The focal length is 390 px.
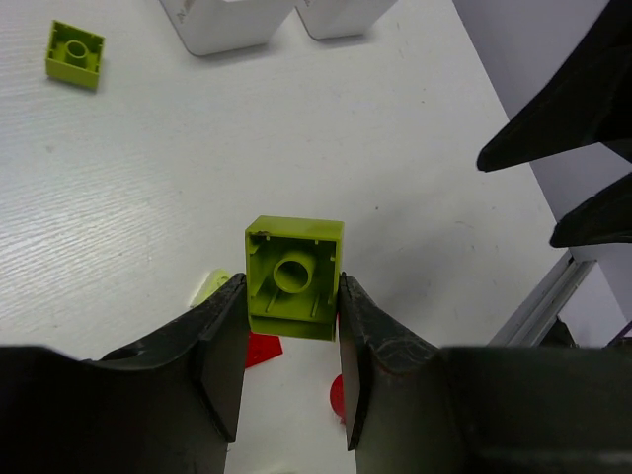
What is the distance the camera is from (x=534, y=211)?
0.59 metres

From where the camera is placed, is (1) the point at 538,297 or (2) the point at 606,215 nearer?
(2) the point at 606,215

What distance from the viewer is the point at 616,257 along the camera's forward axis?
0.63 meters

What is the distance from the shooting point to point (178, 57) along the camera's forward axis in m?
0.33

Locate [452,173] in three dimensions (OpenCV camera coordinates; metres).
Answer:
(0.186, -0.087, 0.498)

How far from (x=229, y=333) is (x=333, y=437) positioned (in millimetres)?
265

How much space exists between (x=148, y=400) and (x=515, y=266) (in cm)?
56.8

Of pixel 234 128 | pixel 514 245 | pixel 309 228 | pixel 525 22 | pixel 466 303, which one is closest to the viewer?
pixel 309 228

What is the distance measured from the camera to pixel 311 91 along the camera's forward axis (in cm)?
39.9

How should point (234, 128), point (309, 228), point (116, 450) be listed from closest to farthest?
point (116, 450) → point (309, 228) → point (234, 128)

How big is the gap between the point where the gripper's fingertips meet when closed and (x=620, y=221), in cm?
12.9

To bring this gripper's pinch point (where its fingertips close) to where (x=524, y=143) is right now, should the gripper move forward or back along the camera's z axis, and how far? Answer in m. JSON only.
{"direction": "forward", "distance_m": 0.041}

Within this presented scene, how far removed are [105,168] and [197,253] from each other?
8.9cm

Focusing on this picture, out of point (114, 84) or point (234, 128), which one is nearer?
point (114, 84)

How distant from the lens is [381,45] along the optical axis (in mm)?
480

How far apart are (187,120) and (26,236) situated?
0.477ft

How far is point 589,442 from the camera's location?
0.03 meters

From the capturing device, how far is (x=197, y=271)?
0.971 ft

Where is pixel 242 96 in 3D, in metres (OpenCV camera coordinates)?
(-0.060, -0.132, 0.353)

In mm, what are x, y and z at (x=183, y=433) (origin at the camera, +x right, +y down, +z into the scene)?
(-23, 35, 69)

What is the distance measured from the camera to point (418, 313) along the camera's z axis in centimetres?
41.2

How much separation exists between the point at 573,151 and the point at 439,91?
0.854ft

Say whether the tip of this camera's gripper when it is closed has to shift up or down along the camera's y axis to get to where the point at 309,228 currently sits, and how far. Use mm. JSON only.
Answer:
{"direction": "up", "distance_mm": 21}

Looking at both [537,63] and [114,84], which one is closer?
[114,84]

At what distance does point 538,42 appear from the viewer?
0.59 meters

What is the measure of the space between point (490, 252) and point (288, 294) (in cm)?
44.2

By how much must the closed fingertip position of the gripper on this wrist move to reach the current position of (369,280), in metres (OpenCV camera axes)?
(0.066, 0.023, 0.236)
